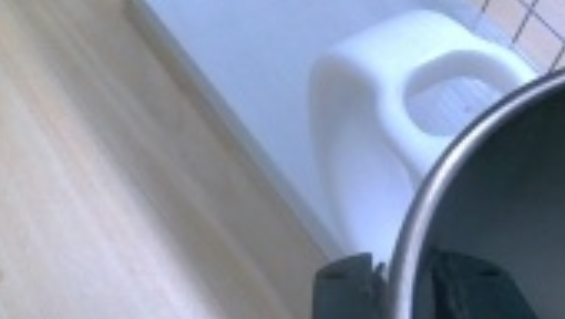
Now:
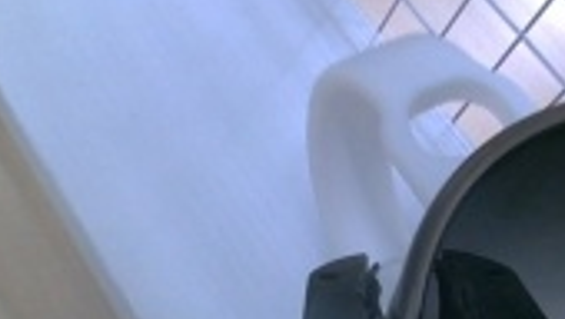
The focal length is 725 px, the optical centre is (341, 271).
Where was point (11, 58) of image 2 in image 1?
[249, 105]
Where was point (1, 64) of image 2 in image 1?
[244, 111]
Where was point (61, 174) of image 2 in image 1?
[298, 185]
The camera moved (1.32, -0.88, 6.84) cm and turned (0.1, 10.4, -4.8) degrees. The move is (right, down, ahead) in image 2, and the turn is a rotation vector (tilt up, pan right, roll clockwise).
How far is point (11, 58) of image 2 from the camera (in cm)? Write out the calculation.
Match in image 1: (249, 105)
Lens distortion: small
Without the rotation = (249, 105) rotated by (-0.1, -10.4, 4.8) degrees = (126, 87)
Parallax in x = 126 − 11 = 115 px
Pixels from centre = 126 − 341 = -215 px
Depth = (focal length × move right − pixels from centre × move ahead) / parallax = (725 × 1.32 − (-215) × 6.84) / 115 = (957 − (-1470.6)) / 115 = 2427.6 / 115 = 21.1 cm
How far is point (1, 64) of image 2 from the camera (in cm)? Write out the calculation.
Match in image 1: (244, 111)
Lens distortion: small
Without the rotation = (244, 111) rotated by (-0.1, -10.4, 4.8) degrees = (120, 92)
Parallax in x = 120 − 1 = 119 px
Pixels from centre = 120 − 341 = -221 px
Depth = (focal length × move right − pixels from centre × move ahead) / parallax = (725 × 1.32 − (-221) × 6.84) / 119 = (957 − (-1511.64)) / 119 = 2468.64 / 119 = 20.7 cm
